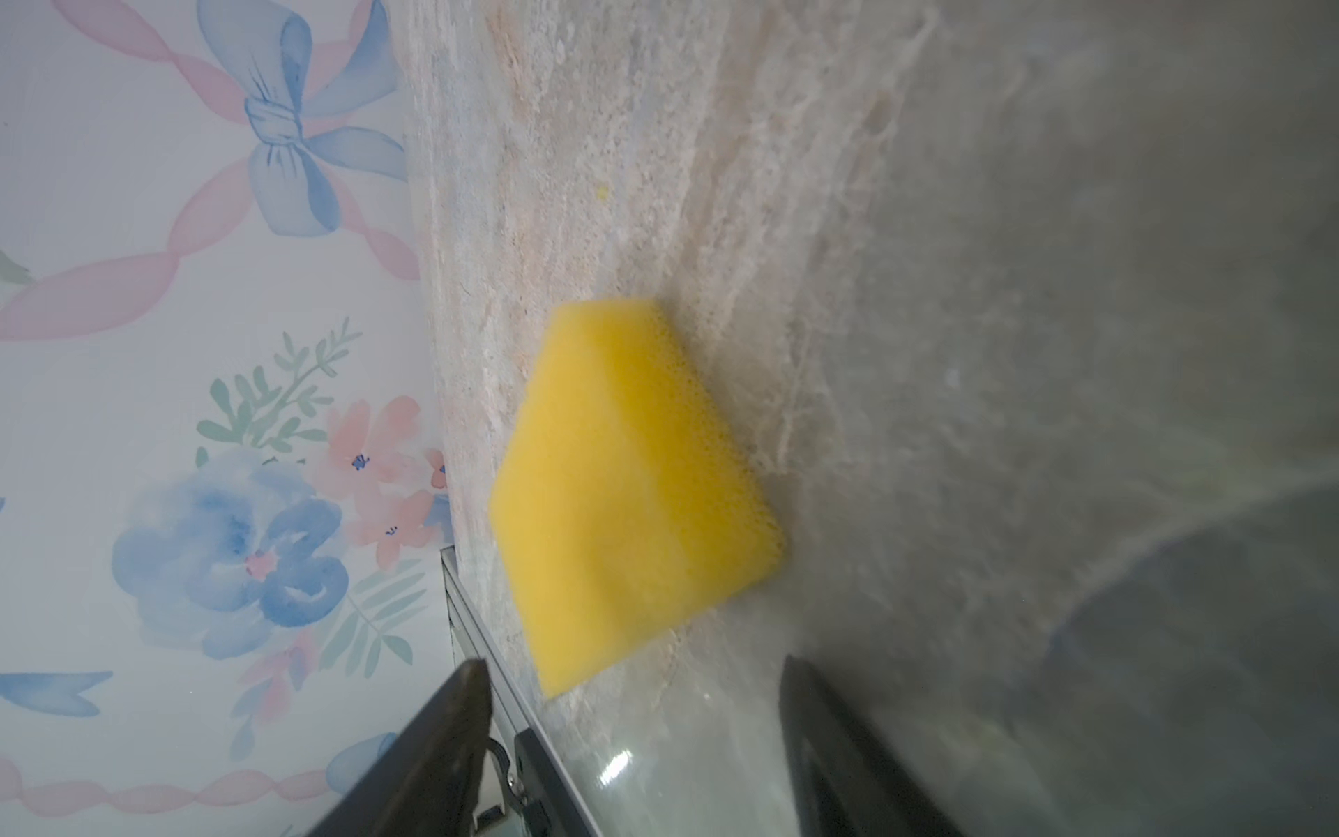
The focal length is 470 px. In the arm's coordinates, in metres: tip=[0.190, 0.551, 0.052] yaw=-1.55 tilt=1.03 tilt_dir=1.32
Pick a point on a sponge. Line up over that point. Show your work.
Sponge: pixel (634, 524)
Going straight down, the gripper lands at: (742, 628)
Offset right in the picture ≈ -0.007 m
Offset up in the picture ≈ 0.028 m
Picture right, in the arm's axes = (cos(yaw), sin(yaw)) = (cos(-1.55), sin(-1.55)) = (0.021, -1.000)
Picture up, in the arm's axes = (-sin(yaw), cos(yaw)) = (1.000, 0.021)
Move = offset right × picture right + offset up × picture up = -0.007 × (0.021, -1.000) + 0.028 × (1.000, 0.021) = (0.028, 0.008) m
Target = tip + move = (0.190, 0.551) + (0.028, 0.008) = (0.218, 0.559) m
Distance to move = √(0.028² + 0.008²) = 0.029 m
Lined up before the move (within 0.02 m)? 0.029 ≥ 0.02, so no
